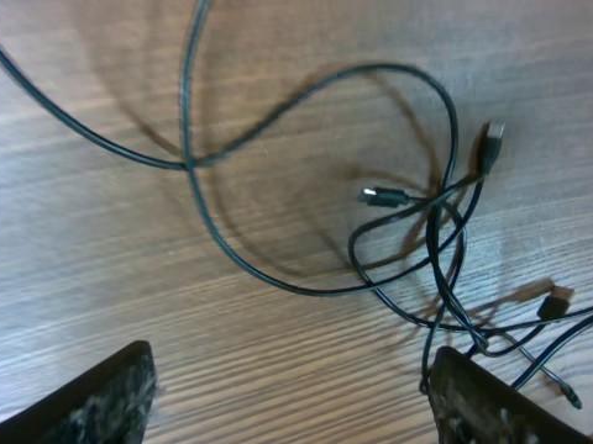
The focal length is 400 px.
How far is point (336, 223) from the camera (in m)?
0.21
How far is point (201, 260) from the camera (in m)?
0.20
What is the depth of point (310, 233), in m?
0.21
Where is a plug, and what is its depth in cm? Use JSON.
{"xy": [488, 149], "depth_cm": 22.4}
